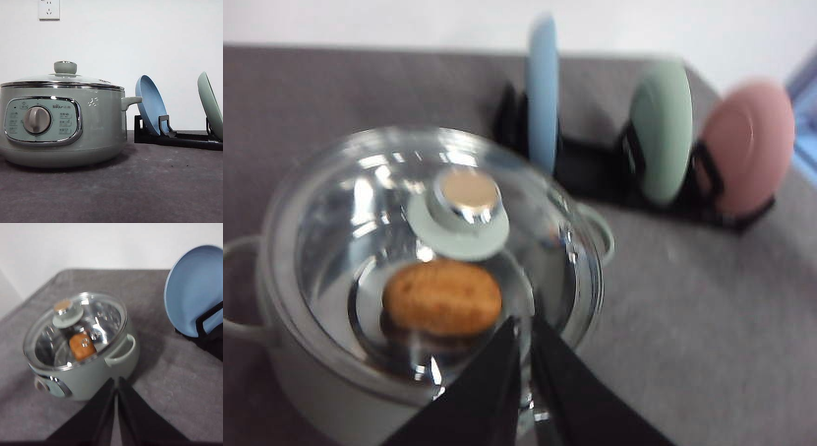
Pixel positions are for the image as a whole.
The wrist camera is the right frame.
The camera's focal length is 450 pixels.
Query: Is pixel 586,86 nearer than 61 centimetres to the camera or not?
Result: No
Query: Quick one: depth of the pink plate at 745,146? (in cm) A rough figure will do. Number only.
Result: 58
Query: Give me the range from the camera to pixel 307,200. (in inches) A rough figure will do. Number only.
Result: 13
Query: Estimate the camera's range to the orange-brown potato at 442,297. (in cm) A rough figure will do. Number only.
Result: 35
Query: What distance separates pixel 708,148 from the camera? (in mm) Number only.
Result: 674
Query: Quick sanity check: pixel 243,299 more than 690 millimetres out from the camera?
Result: No
